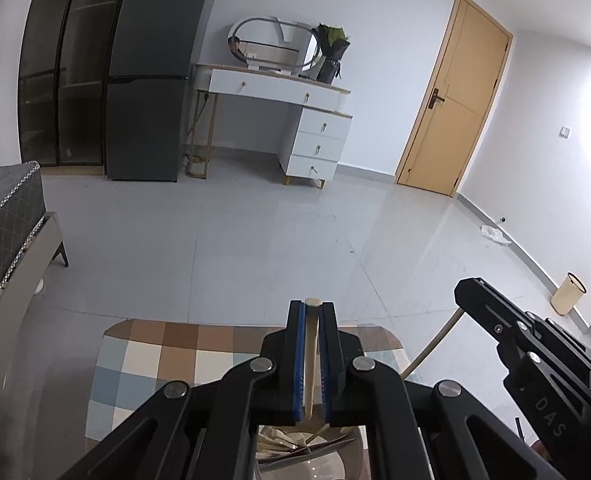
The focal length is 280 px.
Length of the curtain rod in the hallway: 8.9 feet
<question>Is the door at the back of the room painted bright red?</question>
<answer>No, the door at the back is a light tan wood color.</answer>
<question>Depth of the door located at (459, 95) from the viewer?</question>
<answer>2.07 meters.</answer>
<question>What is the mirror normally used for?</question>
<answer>Looking at your reflection</answer>
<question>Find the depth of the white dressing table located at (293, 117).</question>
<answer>1.71 meters.</answer>
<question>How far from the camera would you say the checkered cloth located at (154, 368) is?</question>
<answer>0.36 meters.</answer>
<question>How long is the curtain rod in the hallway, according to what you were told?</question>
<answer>The curtain rod in the hallway is 8.9 feet long.</answer>
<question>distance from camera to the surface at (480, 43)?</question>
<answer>1.71 meters.</answer>
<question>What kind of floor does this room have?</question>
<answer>The room has a shiny, light grey tiled floor.</answer>
